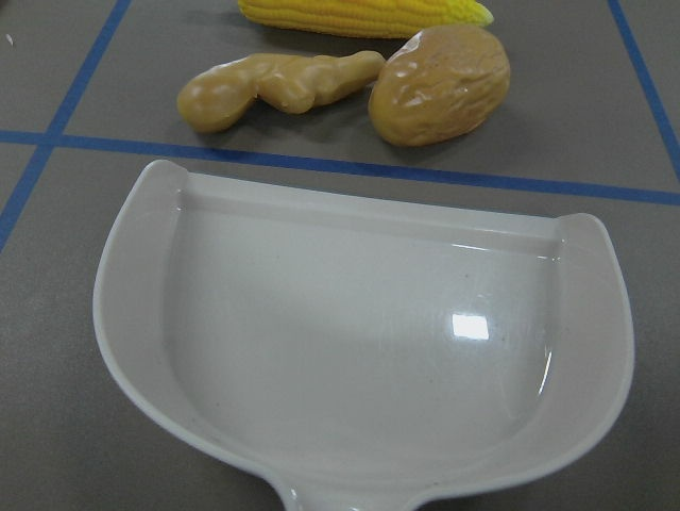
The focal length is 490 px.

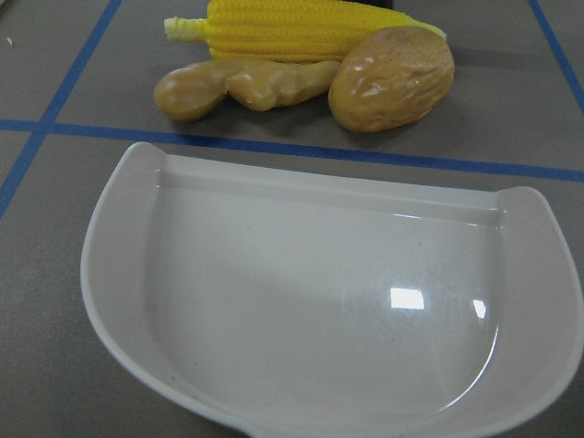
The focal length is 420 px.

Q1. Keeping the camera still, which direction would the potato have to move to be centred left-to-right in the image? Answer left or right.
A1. left

